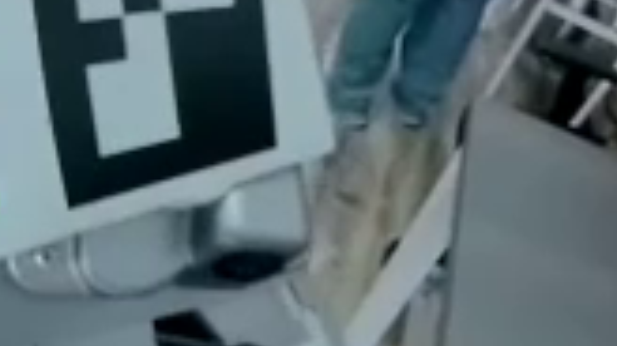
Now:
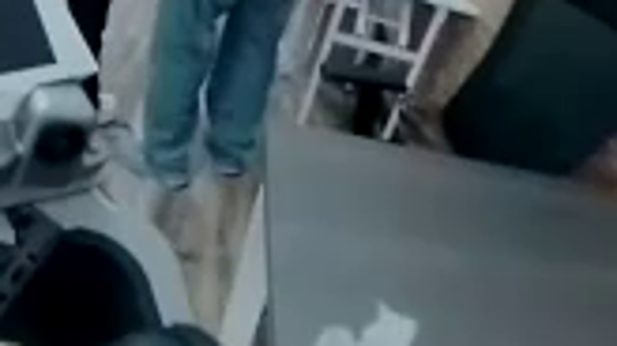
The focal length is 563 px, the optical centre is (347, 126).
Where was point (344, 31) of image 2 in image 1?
[558, 1]
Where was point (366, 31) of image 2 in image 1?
[580, 4]
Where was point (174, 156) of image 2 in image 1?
[359, 96]
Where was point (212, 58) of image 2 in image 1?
[417, 4]
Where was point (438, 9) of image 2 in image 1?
out of view
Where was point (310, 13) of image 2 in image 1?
out of view
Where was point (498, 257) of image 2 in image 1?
out of view
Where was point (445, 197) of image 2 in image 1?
out of view
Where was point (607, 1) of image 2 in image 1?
out of view
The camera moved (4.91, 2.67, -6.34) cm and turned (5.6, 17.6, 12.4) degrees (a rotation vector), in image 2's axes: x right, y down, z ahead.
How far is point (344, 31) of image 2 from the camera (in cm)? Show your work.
Same point in image 1: (558, 1)
Lens distortion: too large to triangulate
Depth by eye ≈ 195.0 cm
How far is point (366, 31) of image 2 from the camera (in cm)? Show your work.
Same point in image 1: (580, 4)
Lens distortion: too large to triangulate
Depth by eye ≈ 196.0 cm
